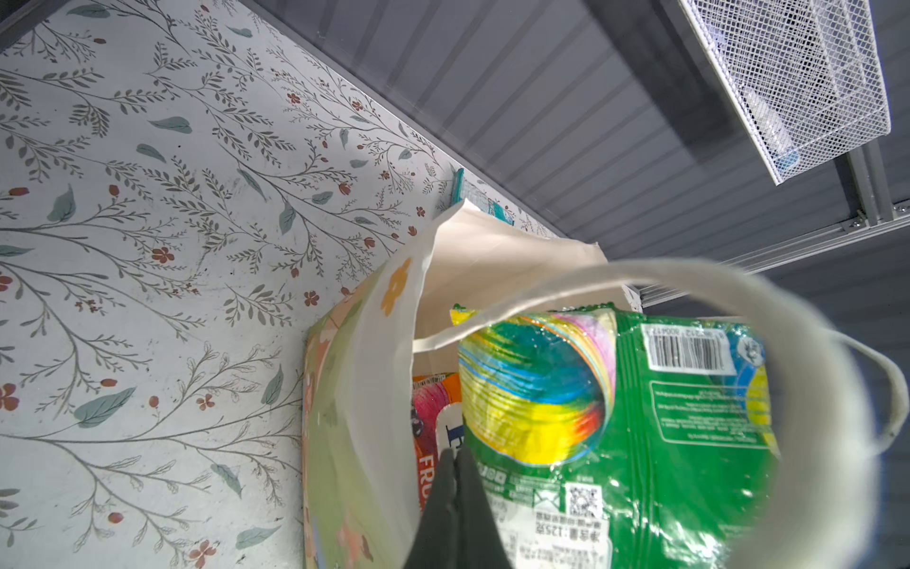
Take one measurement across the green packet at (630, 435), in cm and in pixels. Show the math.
Actual size: about 11.6 cm
Endpoints: (465, 438), (773, 433)
Size in pixels = sqrt((773 - 465)^2 + (438 - 433)^2) = 308 px
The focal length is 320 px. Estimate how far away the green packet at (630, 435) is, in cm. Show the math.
Distance from the camera = focal length * actual size / size in pixels = 320 * 11.6 / 308 = 12.1 cm
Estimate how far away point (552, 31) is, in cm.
44.6
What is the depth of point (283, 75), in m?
0.420
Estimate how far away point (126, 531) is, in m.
0.223
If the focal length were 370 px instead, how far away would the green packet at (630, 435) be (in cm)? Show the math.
Distance from the camera = focal length * actual size / size in pixels = 370 * 11.6 / 308 = 13.9 cm
